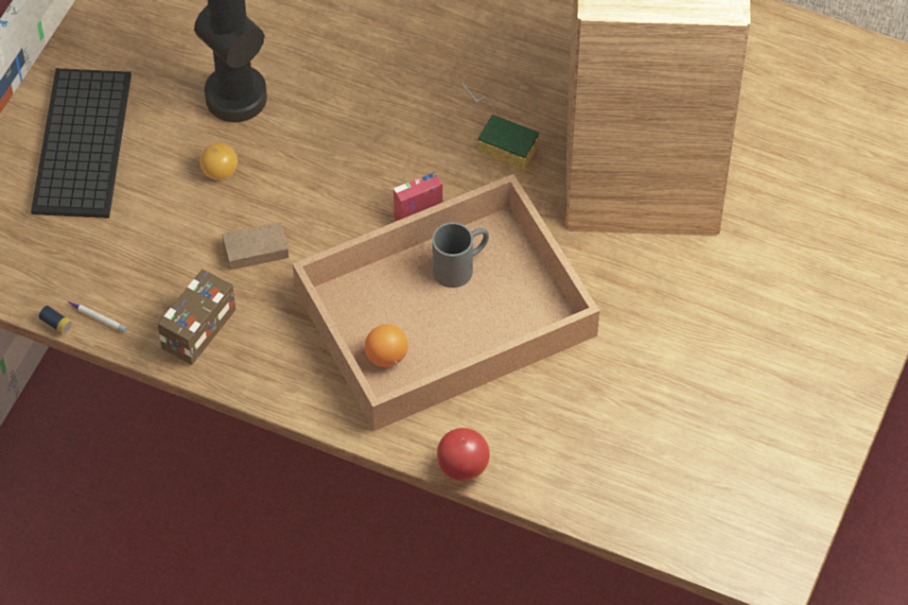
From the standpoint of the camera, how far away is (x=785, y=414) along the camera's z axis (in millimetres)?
4311

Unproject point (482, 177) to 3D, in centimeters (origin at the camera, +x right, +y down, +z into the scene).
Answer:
(4.8, -21.0, 456.4)

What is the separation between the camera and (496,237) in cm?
449.3

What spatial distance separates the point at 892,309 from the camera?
441.9cm

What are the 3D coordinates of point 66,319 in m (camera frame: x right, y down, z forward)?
(-0.624, 0.028, 4.378)

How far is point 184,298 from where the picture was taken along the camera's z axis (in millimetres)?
4340

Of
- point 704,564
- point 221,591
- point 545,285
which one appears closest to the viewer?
point 704,564

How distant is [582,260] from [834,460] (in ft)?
1.776

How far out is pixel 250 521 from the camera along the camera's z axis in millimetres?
5026

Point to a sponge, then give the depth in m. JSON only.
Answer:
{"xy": [508, 141], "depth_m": 4.557}

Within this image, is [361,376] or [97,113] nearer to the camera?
[361,376]

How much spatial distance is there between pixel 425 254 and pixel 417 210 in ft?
0.244

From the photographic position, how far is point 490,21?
15.574 ft

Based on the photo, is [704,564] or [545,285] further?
[545,285]

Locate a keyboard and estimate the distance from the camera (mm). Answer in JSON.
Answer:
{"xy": [81, 143], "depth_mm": 4585}

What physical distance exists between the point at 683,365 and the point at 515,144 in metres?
0.491

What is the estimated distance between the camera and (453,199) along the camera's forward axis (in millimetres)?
4446

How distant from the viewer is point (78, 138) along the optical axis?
4.587 meters

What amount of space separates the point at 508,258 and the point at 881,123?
69.7cm
